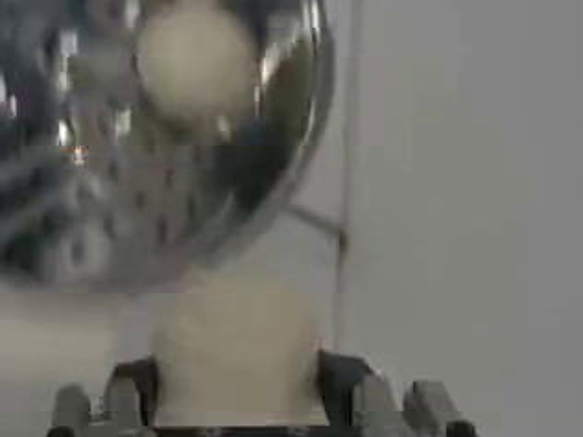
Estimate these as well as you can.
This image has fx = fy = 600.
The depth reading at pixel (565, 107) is 18.0 inches.
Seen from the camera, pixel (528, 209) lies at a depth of 18.0 inches.
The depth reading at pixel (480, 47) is 20.9 inches.
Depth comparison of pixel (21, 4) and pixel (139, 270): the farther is pixel (21, 4).
